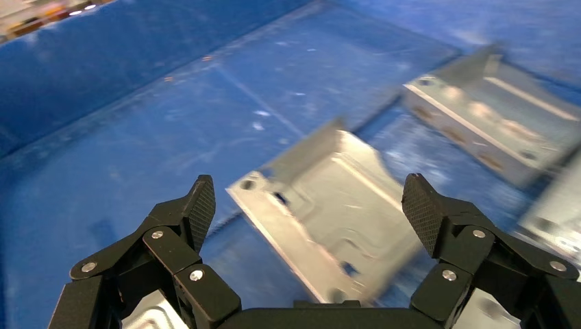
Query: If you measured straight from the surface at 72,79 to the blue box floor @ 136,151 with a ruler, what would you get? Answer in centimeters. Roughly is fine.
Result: Best guess: 10 cm.
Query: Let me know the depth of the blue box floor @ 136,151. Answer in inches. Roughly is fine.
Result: Approximately 11 in.
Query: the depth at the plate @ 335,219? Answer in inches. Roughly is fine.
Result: About 8 in.
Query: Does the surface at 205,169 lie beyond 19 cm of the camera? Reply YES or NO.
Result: YES
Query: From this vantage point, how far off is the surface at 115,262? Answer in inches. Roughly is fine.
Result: The depth is 4 in.
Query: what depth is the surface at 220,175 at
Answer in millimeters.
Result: The surface at 220,175 sits about 245 mm away.
